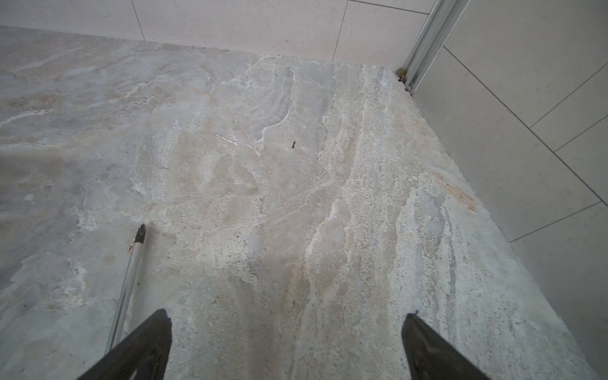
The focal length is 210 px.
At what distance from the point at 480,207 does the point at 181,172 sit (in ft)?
0.973

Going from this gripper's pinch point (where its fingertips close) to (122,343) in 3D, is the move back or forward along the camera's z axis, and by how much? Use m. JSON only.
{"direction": "back", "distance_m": 0.032}

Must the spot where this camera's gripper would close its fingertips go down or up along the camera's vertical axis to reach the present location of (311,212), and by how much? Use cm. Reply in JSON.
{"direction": "up", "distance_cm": 3.6}

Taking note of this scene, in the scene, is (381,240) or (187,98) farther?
(187,98)

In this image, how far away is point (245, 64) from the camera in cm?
31.1

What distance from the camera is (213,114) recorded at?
241 mm

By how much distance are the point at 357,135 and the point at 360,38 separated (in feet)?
0.641

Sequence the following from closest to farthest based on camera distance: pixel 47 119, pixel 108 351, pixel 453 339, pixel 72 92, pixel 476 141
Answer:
pixel 108 351, pixel 453 339, pixel 47 119, pixel 72 92, pixel 476 141

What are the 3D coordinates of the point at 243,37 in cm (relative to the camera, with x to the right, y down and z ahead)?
(-8.2, -22.2, 32.2)

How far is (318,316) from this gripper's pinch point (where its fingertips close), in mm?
57

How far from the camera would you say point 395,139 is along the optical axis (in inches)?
10.21

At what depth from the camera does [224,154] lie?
21.0cm

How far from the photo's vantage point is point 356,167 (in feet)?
0.735

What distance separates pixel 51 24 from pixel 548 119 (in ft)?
2.011

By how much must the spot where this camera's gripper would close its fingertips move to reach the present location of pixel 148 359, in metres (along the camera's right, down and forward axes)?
(-0.050, 0.000, -0.025)

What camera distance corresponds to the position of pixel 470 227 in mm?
203

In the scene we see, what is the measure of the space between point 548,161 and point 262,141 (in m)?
0.299

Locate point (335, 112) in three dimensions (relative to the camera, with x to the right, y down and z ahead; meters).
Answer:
(0.048, -0.098, 0.272)

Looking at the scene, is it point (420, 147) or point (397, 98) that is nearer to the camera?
point (420, 147)

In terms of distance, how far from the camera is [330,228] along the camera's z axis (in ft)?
0.594

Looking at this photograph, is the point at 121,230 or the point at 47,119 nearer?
the point at 121,230

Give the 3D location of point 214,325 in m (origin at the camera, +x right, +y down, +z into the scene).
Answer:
(-0.052, 0.076, 0.134)

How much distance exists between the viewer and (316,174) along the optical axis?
0.692 ft

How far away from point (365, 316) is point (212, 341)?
0.101m

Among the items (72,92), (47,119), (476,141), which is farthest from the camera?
(476,141)

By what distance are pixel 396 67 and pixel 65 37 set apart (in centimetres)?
50.5

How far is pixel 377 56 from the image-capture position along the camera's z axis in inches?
14.43
